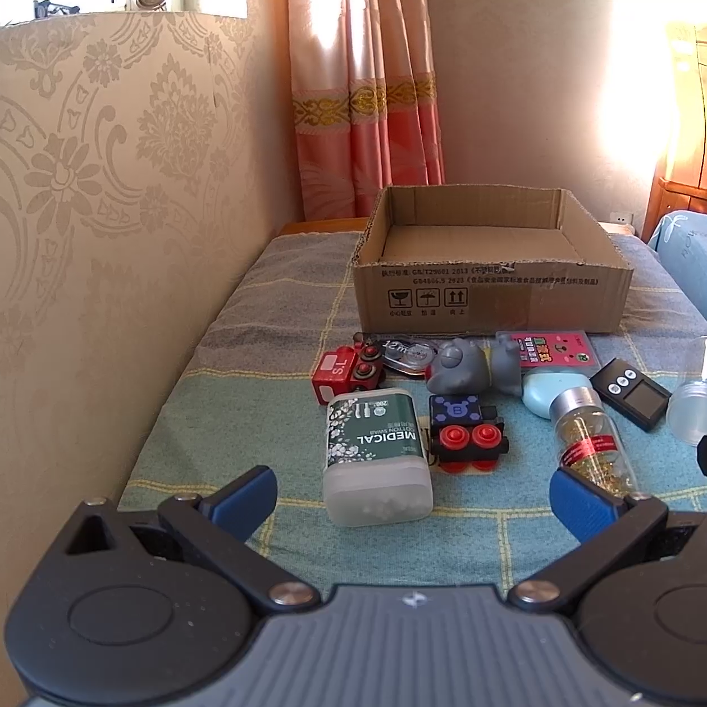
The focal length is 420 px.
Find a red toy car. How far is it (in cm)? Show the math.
Pixel: (346, 372)
Edge pixels: (312, 382), (381, 359)
Apparent size = √((381 - 312)² + (382 - 359)²) = 73 px
Physical size ≈ 5.8 cm
Distance = focal length · physical size / apparent size = 420 · 5.8 / 73 = 33.4 cm
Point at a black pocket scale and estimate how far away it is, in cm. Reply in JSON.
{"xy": [633, 393], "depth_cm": 31.8}
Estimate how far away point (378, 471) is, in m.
0.236
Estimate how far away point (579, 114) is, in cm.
101.9
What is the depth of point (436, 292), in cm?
35.7
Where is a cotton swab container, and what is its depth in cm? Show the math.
Pixel: (374, 455)
Edge pixels: (326, 463), (426, 452)
Apparent size = √((426 - 326)² + (463 - 452)²) = 101 px
Physical size ≈ 6.1 cm
Distance = focal length · physical size / apparent size = 420 · 6.1 / 101 = 25.4 cm
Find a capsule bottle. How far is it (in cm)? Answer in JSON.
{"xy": [591, 438], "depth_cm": 24.3}
